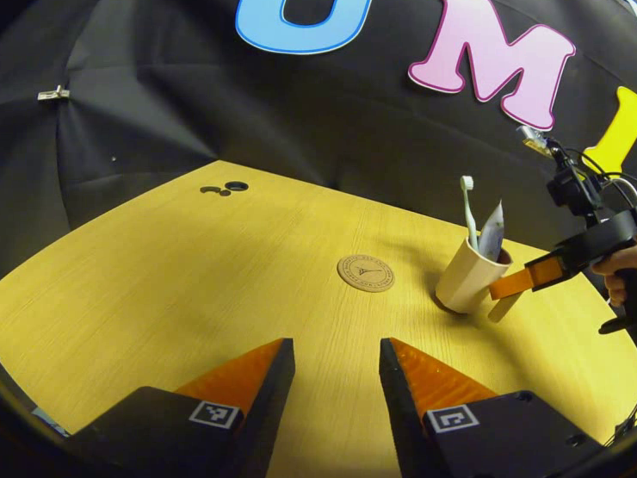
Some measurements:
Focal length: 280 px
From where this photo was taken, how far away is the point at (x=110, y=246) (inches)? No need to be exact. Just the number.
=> 13
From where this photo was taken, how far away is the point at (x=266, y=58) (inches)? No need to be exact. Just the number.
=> 18
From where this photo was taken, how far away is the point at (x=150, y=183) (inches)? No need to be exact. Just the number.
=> 26
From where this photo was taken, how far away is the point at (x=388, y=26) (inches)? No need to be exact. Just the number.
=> 14
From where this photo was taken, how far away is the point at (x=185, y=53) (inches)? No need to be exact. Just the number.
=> 18
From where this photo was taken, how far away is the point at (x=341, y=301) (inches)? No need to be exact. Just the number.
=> 14
